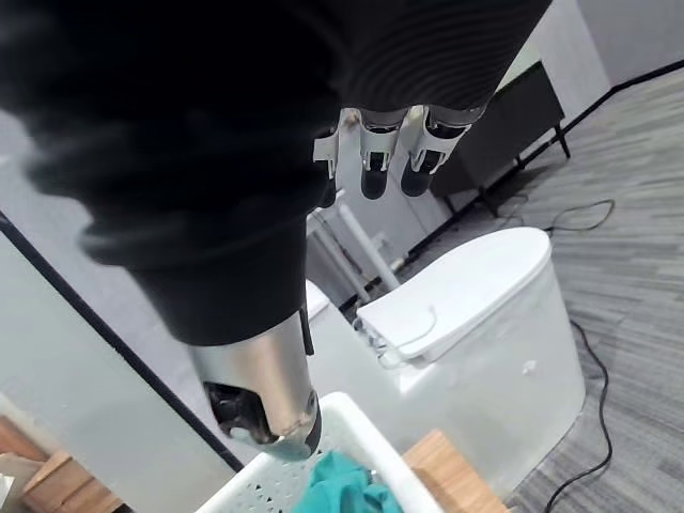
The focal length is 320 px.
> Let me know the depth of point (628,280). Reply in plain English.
That's 0.951 m.
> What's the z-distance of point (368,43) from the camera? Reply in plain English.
Somewhere near 0.063 m.
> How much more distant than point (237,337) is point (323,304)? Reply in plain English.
That's about 0.481 m.
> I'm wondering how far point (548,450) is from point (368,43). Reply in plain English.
They're about 0.896 m apart.
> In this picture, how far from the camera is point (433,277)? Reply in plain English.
Close to 0.835 m.
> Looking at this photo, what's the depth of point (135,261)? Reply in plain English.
That's 0.054 m.
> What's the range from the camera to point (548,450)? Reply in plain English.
Depth: 0.698 m.
